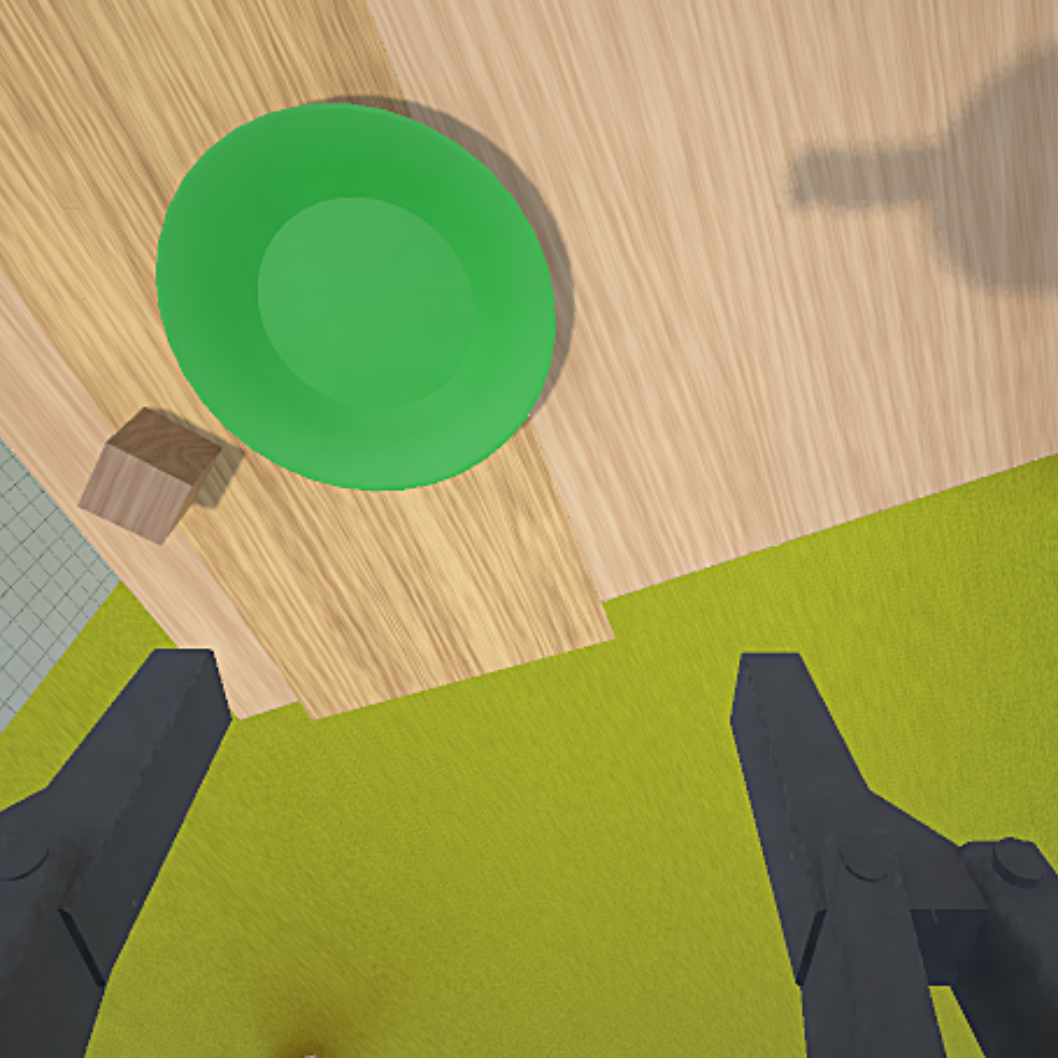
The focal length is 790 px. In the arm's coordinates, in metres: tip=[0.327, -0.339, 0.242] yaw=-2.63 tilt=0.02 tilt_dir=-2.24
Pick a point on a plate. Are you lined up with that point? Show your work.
Plate: pixel (354, 296)
Going straight down, the gripper lands at: (525, 230)
Error right in the picture ~ -0.087 m
Error up in the picture ~ -0.036 m
Picture right, in the arm's axes = (cos(yaw), sin(yaw)) = (cos(-2.63), sin(-2.63)) = (-0.872, -0.490)
Picture up, in the arm's axes = (-sin(yaw), cos(yaw)) = (0.490, -0.872)
Move = error right * picture right + error up * picture up = -0.087 * (-0.872, -0.490) + (-0.036) * (0.490, -0.872) = (0.058, 0.074) m
New position = tip + move = (0.327, -0.339) + (0.058, 0.074) = (0.385, -0.265) m
Distance to move = sqrt(0.058**2 + 0.074**2) = 0.094 m
Lined up (within 0.02 m)? 0.094 >= 0.02, so no
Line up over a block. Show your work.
Block: pixel (149, 475)
Going straight down, the gripper lands at: (525, 230)
Error right in the picture ~ -0.191 m
Error up in the picture ~ -0.117 m
Picture right, in the arm's axes = (cos(yaw), sin(yaw)) = (cos(-2.63), sin(-2.63)) = (-0.872, -0.490)
Picture up, in the arm's axes = (-sin(yaw), cos(yaw)) = (0.490, -0.872)
Move = error right * picture right + error up * picture up = -0.191 * (-0.872, -0.490) + (-0.117) * (0.490, -0.872) = (0.109, 0.196) m
New position = tip + move = (0.327, -0.339) + (0.109, 0.196) = (0.436, -0.143) m
Distance to move = sqrt(0.109**2 + 0.196**2) = 0.224 m
Lined up before the move (within 0.02 m)? 0.224 >= 0.02, so no
